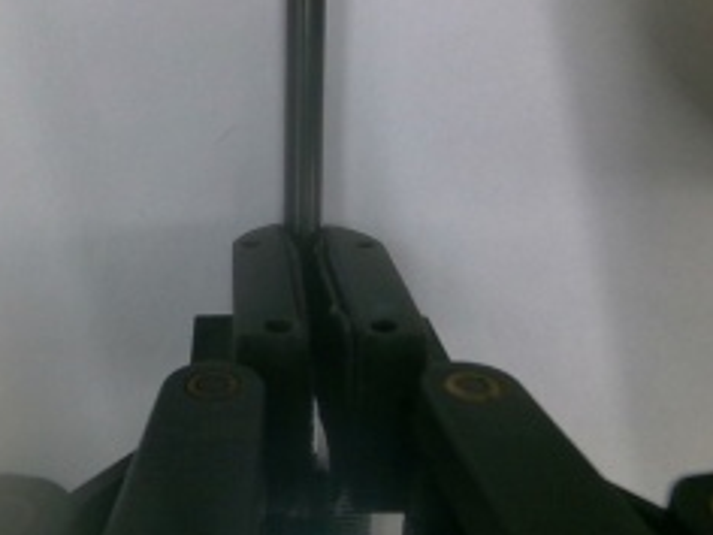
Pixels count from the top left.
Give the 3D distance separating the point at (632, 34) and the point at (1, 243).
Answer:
I get 10.7 cm.
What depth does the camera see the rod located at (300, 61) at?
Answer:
Somewhere near 10.1 cm.
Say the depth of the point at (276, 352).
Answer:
That's 7.1 cm.
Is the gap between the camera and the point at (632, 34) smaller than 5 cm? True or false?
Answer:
False.
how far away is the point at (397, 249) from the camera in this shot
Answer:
11.0 cm from the camera.
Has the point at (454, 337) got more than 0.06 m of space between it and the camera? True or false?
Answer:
True.
